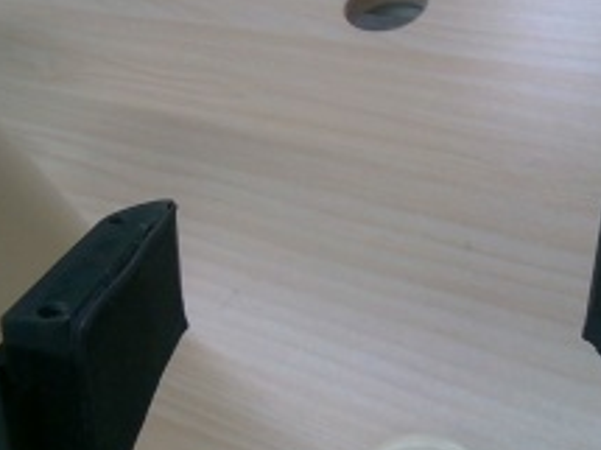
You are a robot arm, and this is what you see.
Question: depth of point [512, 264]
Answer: 24.3 centimetres

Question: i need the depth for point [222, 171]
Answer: 31.3 centimetres

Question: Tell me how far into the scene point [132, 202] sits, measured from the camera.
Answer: 31.6 centimetres

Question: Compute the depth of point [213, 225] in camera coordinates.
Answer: 29.5 centimetres

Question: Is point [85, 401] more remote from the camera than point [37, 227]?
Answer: Nope

